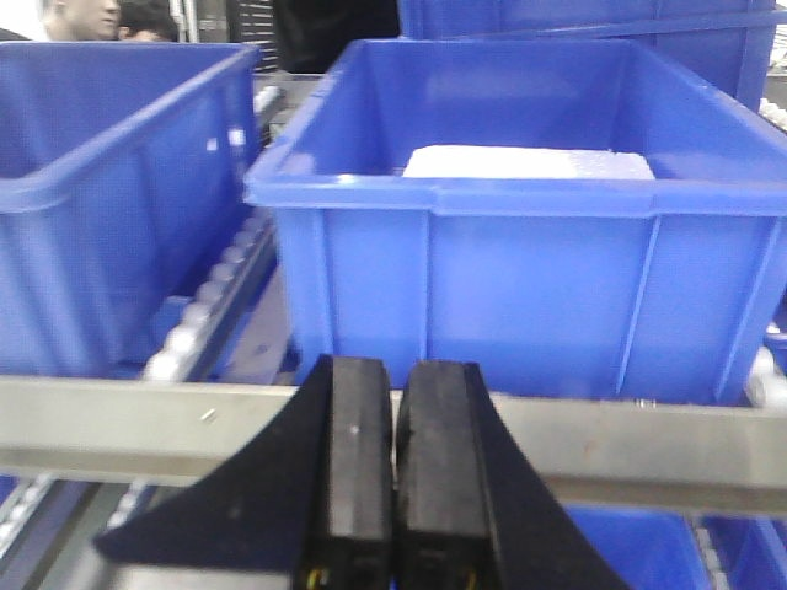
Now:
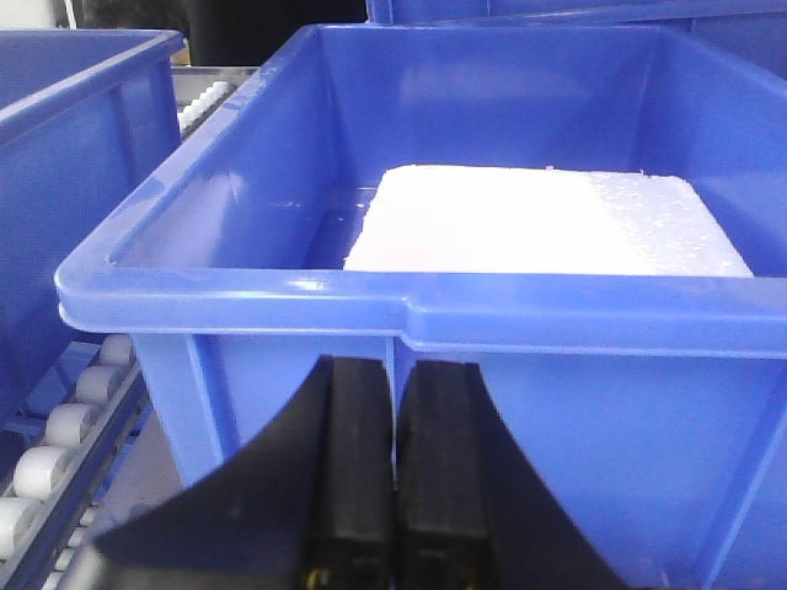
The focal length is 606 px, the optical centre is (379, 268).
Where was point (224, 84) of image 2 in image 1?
[275, 88]
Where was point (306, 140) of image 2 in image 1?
[357, 126]
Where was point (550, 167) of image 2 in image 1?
[541, 147]
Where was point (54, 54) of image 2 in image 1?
[163, 62]
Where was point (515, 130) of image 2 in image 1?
[518, 122]
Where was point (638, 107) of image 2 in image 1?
[615, 103]
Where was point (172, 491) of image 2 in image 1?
[280, 340]
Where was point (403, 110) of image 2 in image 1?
[430, 105]
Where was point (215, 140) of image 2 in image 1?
[311, 116]
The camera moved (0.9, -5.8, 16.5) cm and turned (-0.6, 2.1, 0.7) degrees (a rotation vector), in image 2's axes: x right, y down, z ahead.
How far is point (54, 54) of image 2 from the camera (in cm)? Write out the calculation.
In image 1: (163, 62)
Lens distortion: small
With the camera's turn undone = (163, 62) rotated by (0.6, -2.1, -0.7) degrees = (134, 55)
Shift in x = 134 - 54 = 80 px
Pixels from centre = 134 - 379 = -245 px
Depth = (focal length * move right - pixels from centre * move ahead) / shift = (606 * 0.9 - (-245) * 16.5) / 80 = (545.4 - (-4042.5)) / 80 = 4587.9 / 80 = 57.3 cm
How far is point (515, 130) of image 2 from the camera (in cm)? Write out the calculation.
In image 1: (518, 122)
Lens distortion: small
With the camera's turn undone = (518, 122) rotated by (0.6, -2.1, -0.7) degrees = (493, 115)
Shift in x = 493 - 515 = -22 px
Pixels from centre = 493 - 379 = 114 px
Depth = (focal length * move right - pixels from centre * move ahead) / shift = (606 * 0.9 - 114 * 16.5) / (-22) = (545.4 - 1881) / (-22) = -1335.6 / (-22) = 60.7 cm
